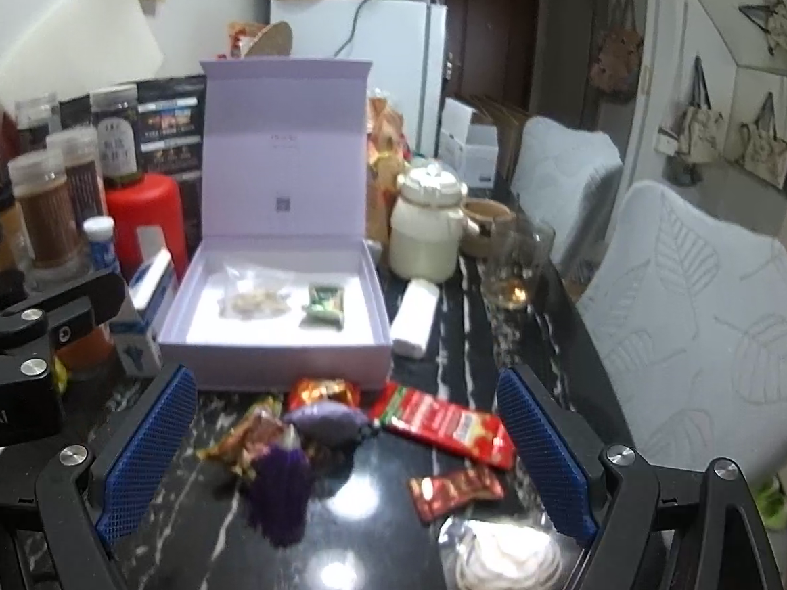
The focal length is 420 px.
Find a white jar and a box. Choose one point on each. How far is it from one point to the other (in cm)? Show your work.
White jar: at (429, 222), depth ≈ 52.4 cm
Box: at (286, 134), depth ≈ 54.5 cm
Difference across the image ≈ 22.2 cm
Depth difference = 54.5 − 52.4 = 2.1 cm
Straight-line distance = √(difference across the image² + depth difference²) = √(22.2² + 2.1²) = 22.3 cm
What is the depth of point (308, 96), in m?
0.543
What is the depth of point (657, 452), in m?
0.313
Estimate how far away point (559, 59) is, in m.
3.033
